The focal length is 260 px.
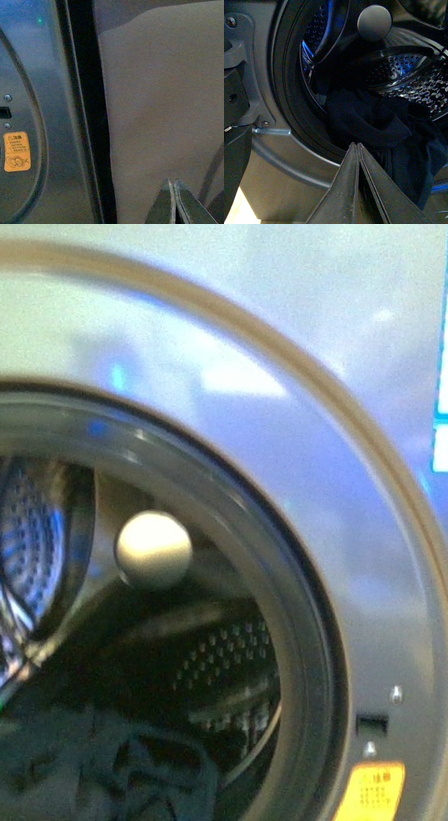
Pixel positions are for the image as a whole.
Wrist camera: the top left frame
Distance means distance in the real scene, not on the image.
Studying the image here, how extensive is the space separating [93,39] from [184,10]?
0.111 m

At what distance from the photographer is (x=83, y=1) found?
29.6 cm

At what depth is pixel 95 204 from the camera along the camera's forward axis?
0.393 metres

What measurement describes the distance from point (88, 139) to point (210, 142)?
6.28 inches

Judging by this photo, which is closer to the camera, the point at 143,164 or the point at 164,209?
the point at 164,209

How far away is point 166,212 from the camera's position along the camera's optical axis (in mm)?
75

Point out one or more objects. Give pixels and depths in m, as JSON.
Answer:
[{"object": "washing machine", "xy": [13, 96], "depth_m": 0.320}, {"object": "grey cabinet", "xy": [209, 83], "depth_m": 0.289}, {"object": "orange sticker", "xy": [16, 152], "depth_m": 0.361}]

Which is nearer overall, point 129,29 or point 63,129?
point 129,29

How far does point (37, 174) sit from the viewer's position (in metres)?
0.372

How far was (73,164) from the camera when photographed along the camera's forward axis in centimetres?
35.3

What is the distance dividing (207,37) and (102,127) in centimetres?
18.0

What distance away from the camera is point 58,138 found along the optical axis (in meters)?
0.338

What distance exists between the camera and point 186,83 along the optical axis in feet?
0.961

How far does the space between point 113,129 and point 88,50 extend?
102 mm

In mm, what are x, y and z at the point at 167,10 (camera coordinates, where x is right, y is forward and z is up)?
(56, 264, 102)

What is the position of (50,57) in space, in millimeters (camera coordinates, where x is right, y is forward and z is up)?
(-64, 289, 57)

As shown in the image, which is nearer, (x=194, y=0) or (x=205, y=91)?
(x=194, y=0)

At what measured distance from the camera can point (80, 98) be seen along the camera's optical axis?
1.065 ft
